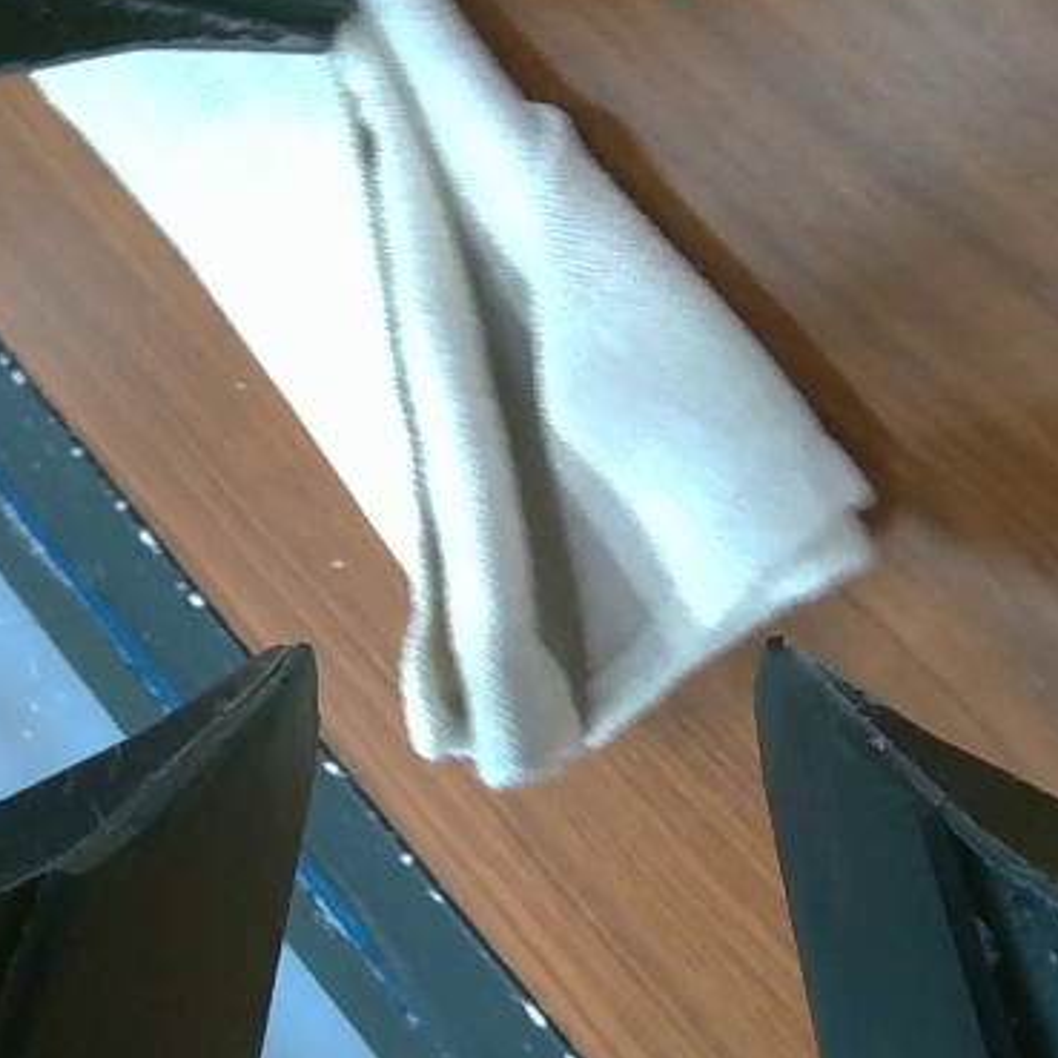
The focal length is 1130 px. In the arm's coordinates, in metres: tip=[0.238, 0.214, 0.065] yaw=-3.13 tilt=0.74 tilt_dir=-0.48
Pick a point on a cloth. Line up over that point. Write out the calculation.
Cloth: at (600, 485)
Spot straight below the gripper: (687, 548)
Offset right in the image ≈ -0.017 m
Offset up in the image ≈ 0.005 m
Image right, in the arm's axes = (cos(yaw), sin(yaw)) = (cos(-3.13), sin(-3.13)) = (-1.000, -0.012)
Image up, in the arm's axes = (-sin(yaw), cos(yaw)) = (0.012, -1.000)
Move = offset right × image right + offset up × image up = -0.017 × (-1.000, -0.012) + 0.005 × (0.012, -1.000) = (0.017, -0.005) m
New position = tip + move = (0.238, 0.214) + (0.017, -0.005) = (0.255, 0.209) m
Distance to move = √(0.017² + (-0.005)²) = 0.018 m
Lined up before moving (within 0.02 m)? 0.018 < 0.02, so yes
